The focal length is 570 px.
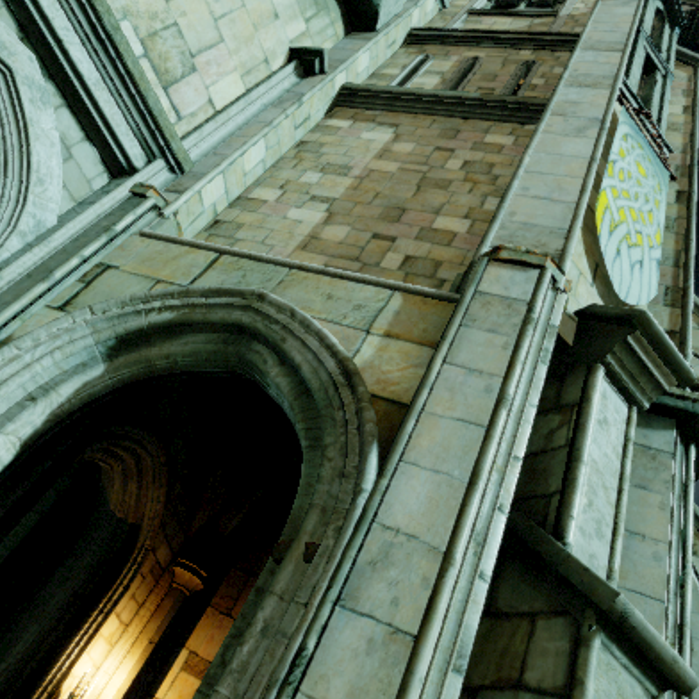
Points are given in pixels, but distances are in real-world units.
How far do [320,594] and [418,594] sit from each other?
0.51 m

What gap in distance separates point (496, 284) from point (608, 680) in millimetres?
2989

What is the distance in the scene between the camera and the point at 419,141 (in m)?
8.79

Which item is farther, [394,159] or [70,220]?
[394,159]

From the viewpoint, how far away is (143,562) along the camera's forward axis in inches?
318

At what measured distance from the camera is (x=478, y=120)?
9.29 meters

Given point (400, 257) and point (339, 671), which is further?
point (400, 257)

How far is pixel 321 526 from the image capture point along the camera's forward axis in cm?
339

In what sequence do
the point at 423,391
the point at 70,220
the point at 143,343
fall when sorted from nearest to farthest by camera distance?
the point at 423,391
the point at 143,343
the point at 70,220

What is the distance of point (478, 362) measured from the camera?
14.0 ft

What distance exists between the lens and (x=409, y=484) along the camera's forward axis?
11.4 ft

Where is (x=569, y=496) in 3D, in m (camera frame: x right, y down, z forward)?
(1.46, 1.00, 3.96)

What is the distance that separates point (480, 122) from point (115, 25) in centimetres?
544

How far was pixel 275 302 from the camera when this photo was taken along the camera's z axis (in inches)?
191

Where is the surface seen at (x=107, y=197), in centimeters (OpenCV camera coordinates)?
(-266, -165, 611)

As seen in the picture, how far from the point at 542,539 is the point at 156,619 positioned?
6832 millimetres

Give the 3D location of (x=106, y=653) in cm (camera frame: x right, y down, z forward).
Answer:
(-360, 449, 780)

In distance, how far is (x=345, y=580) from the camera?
2.98 metres

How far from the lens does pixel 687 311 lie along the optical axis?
6.77m

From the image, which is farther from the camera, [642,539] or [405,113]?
[405,113]

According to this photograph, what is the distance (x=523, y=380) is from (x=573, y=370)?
0.97 metres

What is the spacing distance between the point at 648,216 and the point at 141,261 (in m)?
6.19

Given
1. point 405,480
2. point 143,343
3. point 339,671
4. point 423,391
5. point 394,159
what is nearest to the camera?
point 339,671
